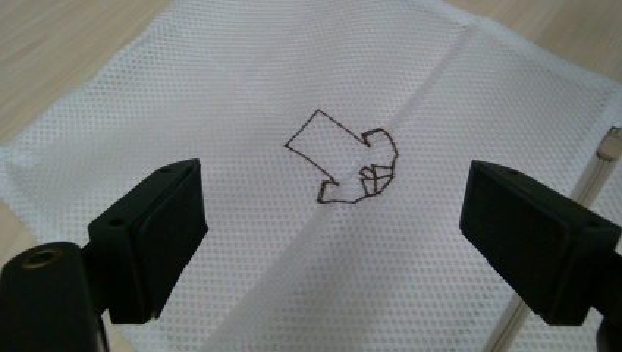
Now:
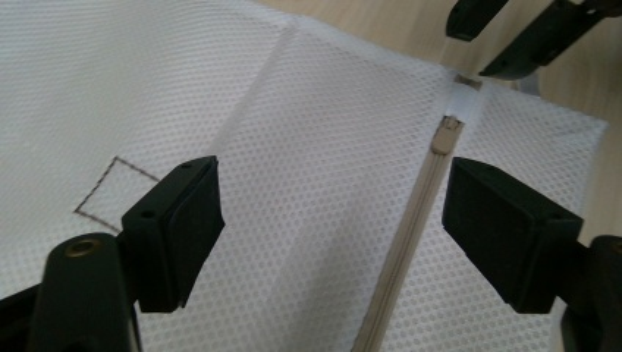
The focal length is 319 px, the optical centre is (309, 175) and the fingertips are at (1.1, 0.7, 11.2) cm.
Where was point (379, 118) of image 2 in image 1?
[548, 117]
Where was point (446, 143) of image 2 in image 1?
[613, 150]
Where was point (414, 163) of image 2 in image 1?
[580, 162]
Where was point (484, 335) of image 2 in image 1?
out of view
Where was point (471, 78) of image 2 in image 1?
out of view
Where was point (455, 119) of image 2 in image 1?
out of view
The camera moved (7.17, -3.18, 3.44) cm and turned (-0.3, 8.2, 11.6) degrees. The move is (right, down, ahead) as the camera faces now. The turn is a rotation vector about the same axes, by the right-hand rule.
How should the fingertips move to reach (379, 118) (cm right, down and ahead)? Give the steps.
Match in image 1: (548, 117)
Lens distortion: small
With the camera's turn undone = (548, 117) rotated by (0.3, -8.2, -11.6) degrees = (469, 82)
Shift in x = 469 − 379 = 90 px
Pixels from centre = 469 − 309 = 160 px
Depth = (focal length × move right − pixels from centre × move ahead) ÷ shift = (319 × 7.17 − 160 × 3.44) ÷ 90 = (2287.23 − 550.4) ÷ 90 = 1736.83 ÷ 90 = 19.3 cm
Right of the camera = (x − centre x) × depth ÷ focal length = (379 − 309) × 19.3 ÷ 319 = 4.2 cm
Down from the camera = (y − centre y) × depth ÷ focal length = (118 − 175) × 19.3 ÷ 319 = -3.4 cm
Offset = (right, down, depth) − fingertips = (4.2, -3.4, 19.3) − (1.1, 0.7, 11.2) = (3.1, -4.1, 8.1) cm
Between the fingers? no
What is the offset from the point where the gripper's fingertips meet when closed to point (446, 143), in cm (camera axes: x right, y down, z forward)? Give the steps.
Match in image 1: (613, 150)
Lens distortion: small
With the camera's turn undone = (613, 150) rotated by (0.3, -8.2, -11.6) degrees = (527, 101)
Shift in x = 527 − 446 = 81 px
Pixels from centre = 527 − 309 = 218 px
Depth = (focal length × move right − pixels from centre × move ahead) ÷ shift = (319 × 7.17 − 218 × 3.44) ÷ 81 = (2287.23 − 749.92) ÷ 81 = 1537.31 ÷ 81 = 19.0 cm
Right of the camera = (x − centre x) × depth ÷ focal length = (446 − 309) × 19.0 ÷ 319 = 8.2 cm
Down from the camera = (y − centre y) × depth ÷ focal length = (143 − 175) × 19.0 ÷ 319 = -1.9 cm
Offset = (right, down, depth) − fingertips = (8.2, -1.9, 19.0) − (1.1, 0.7, 11.2) = (7.1, -2.6, 7.8) cm
Between the fingers? no
